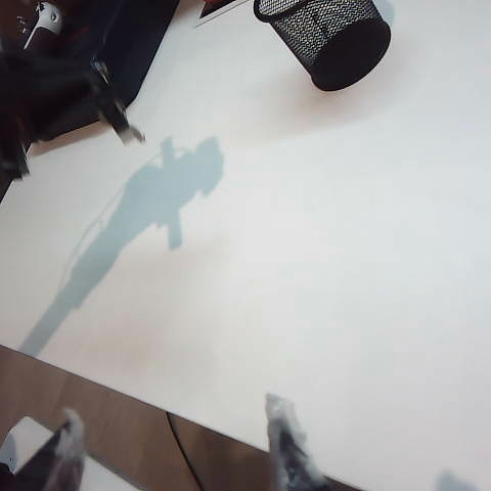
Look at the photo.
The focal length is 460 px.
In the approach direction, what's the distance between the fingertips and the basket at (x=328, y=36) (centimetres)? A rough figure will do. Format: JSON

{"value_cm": 40}

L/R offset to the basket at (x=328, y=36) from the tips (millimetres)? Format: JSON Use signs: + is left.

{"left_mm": -101}

